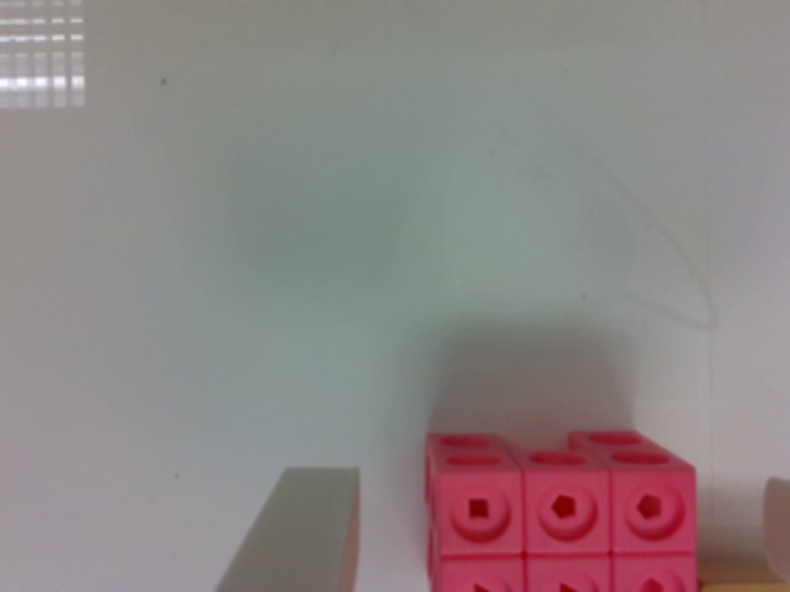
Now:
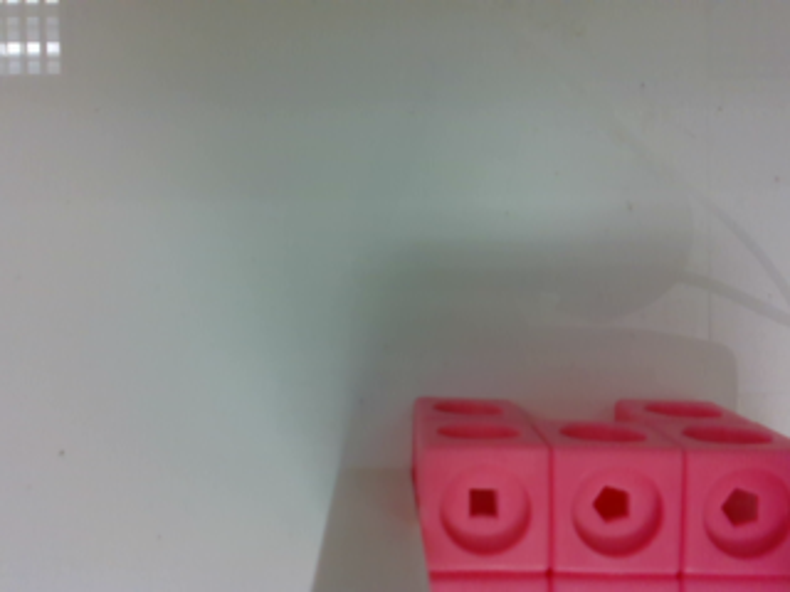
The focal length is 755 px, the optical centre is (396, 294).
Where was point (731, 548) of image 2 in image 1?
[641, 535]
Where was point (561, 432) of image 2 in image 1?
[530, 459]
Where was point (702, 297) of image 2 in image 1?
[635, 358]
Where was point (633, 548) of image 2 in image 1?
[575, 535]
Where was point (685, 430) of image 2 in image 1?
[612, 455]
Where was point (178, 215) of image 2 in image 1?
[262, 302]
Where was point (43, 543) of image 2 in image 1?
[165, 536]
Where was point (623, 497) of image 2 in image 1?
[571, 501]
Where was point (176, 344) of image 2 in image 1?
[260, 393]
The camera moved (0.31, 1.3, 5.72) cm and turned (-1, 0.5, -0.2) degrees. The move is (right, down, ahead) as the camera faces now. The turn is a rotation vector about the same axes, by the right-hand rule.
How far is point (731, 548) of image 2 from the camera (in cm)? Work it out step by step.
Same point in image 1: (641, 535)
Lens distortion: small
Without the rotation = (641, 535) rotated by (1, -0.5, 0.2) degrees = (632, 521)
Shift in x = 632 − 731 = -99 px
Pixels from centre = 632 − 396 = 236 px
Depth = (focal length × move right − pixels from centre × move ahead) / shift = (755 × 0.31 − 236 × 5.72) / (-99) = (234.05 − 1349.92) / (-99) = -1115.87 / (-99) = 11.3 cm
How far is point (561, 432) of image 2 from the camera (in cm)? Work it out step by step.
Same point in image 1: (530, 459)
Lens distortion: small
Without the rotation = (530, 459) rotated by (1, -0.5, 0.2) degrees = (522, 445)
Shift in x = 522 − 561 = -39 px
Pixels from centre = 522 − 396 = 126 px
Depth = (focal length × move right − pixels from centre × move ahead) / shift = (755 × 0.31 − 126 × 5.72) / (-39) = (234.05 − 720.72) / (-39) = -486.67 / (-39) = 12.5 cm
